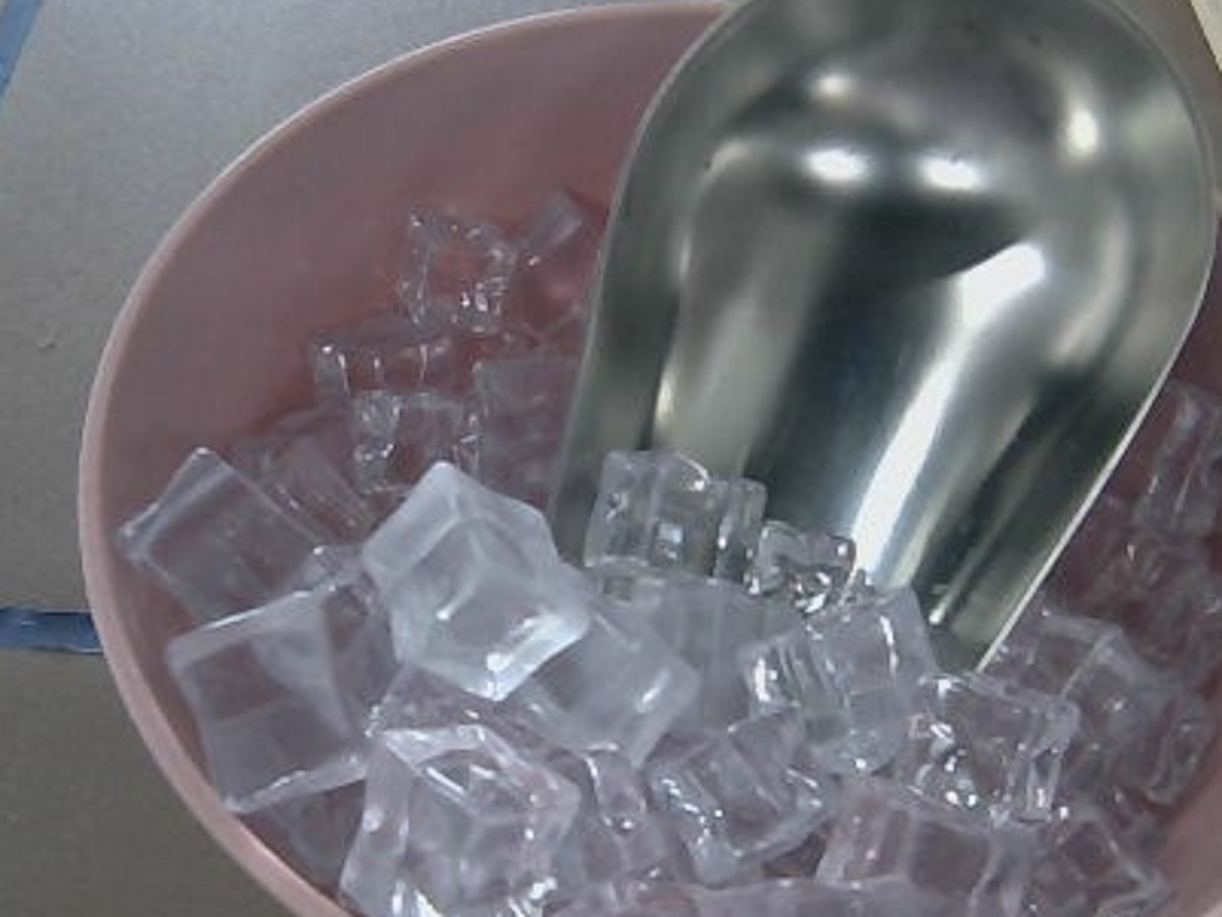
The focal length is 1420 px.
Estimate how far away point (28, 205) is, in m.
0.37
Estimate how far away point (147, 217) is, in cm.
37.3
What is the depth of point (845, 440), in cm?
24.9
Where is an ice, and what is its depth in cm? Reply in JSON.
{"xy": [547, 720], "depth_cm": 22.5}
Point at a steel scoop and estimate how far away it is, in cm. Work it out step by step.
Pixel: (912, 293)
Opposite edges: (641, 134), (1199, 301)
Apparent span = √((1199 − 641)² + (301 − 134)²) = 582 px
True span ≈ 9.8 cm
Distance from the camera = focal length × true span ÷ apparent span = 1420 × 9.8 ÷ 582 = 23.9 cm
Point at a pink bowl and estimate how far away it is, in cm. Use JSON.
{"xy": [242, 293], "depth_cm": 26.0}
